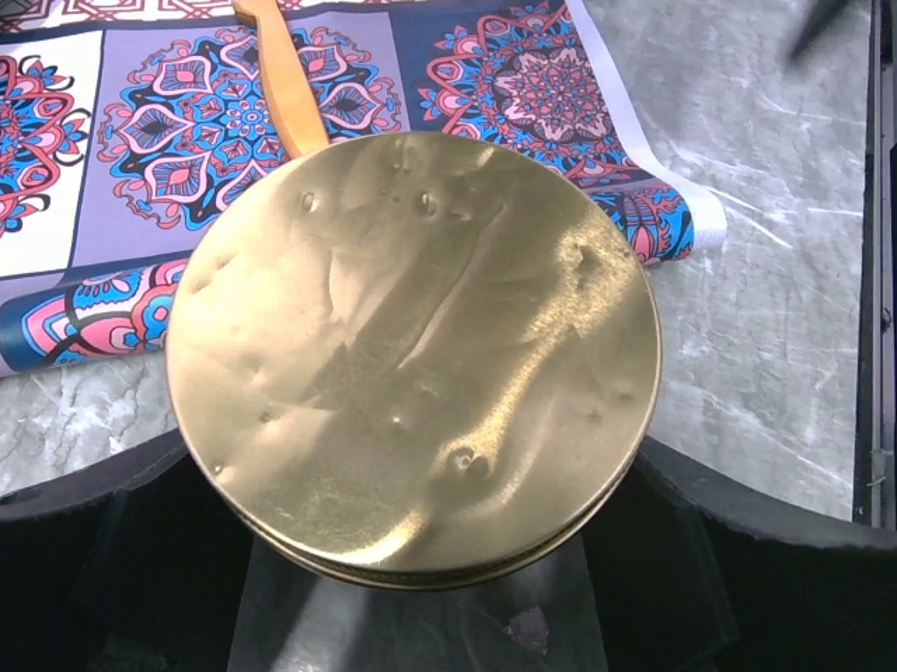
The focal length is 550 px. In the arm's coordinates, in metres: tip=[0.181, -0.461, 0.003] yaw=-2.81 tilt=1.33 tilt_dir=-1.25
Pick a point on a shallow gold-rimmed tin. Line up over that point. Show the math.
Shallow gold-rimmed tin: at (412, 349)
Where the gripper would land: (424, 404)
Gap right in the picture ≈ 0.000 m
Gap up in the picture ≈ -0.014 m (measured parallel to the ground, though from here the point appears above the landing spot)
Picture right, in the arm's axes = (cos(yaw), sin(yaw)) = (cos(-2.81), sin(-2.81)) = (-0.946, -0.326)
Picture up, in the arm's axes = (-sin(yaw), cos(yaw)) = (0.326, -0.946)
Move = gap right × picture right + gap up × picture up = 0.000 × (-0.946, -0.326) + (-0.014) × (0.326, -0.946) = (-0.005, 0.013) m
Goal = tip + move = (0.181, -0.461) + (-0.005, 0.013) = (0.176, -0.448) m
Length of the move = √((-0.005)² + 0.013²) = 0.014 m
Already lined up (within 0.02 m)? 0.014 < 0.02, so yes
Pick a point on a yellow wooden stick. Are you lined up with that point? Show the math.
Yellow wooden stick: at (290, 101)
Where the gripper would land: (424, 404)
Gap right in the picture ≈ -0.053 m
Gap up in the picture ≈ 0.116 m
Picture right, in the arm's axes = (cos(yaw), sin(yaw)) = (cos(-2.81), sin(-2.81)) = (-0.946, -0.326)
Picture up, in the arm's axes = (-sin(yaw), cos(yaw)) = (0.326, -0.946)
Move = gap right × picture right + gap up × picture up = -0.053 × (-0.946, -0.326) + 0.116 × (0.326, -0.946) = (0.088, -0.092) m
Goal = tip + move = (0.181, -0.461) + (0.088, -0.092) = (0.269, -0.553) m
Length of the move = √(0.088² + (-0.092)²) = 0.127 m
Lined up (within 0.02 m)? 0.127 ≥ 0.02, so no
